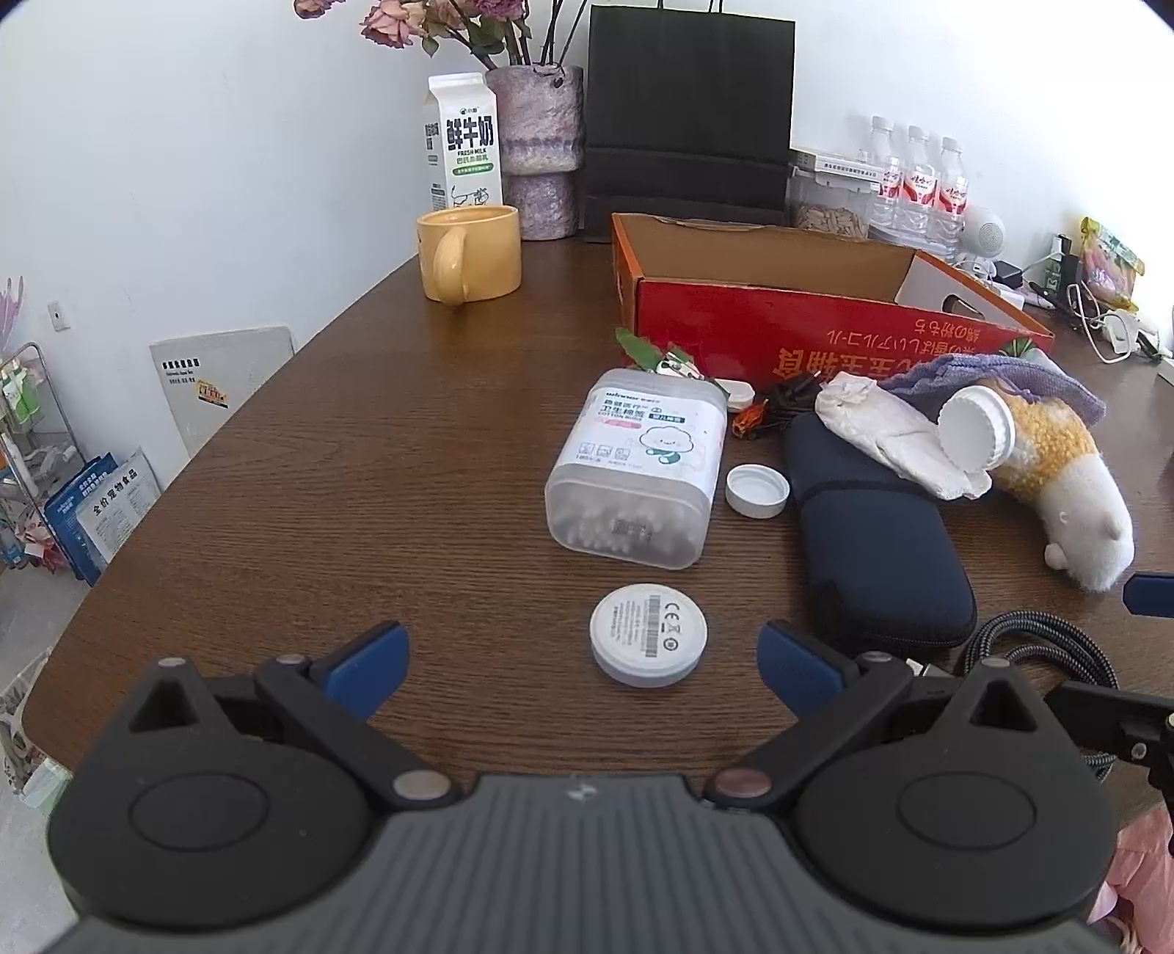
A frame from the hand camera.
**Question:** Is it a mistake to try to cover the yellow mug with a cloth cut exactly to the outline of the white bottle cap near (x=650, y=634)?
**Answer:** yes

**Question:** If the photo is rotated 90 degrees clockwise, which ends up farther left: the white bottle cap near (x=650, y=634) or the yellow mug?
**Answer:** the white bottle cap

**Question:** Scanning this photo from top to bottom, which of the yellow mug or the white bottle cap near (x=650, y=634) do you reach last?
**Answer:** the white bottle cap

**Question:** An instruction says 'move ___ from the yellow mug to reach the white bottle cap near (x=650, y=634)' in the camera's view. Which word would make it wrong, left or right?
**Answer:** left

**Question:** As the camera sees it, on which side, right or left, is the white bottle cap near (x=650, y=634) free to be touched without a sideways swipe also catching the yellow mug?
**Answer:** right

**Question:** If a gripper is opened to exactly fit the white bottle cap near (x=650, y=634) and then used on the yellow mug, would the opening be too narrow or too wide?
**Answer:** too narrow

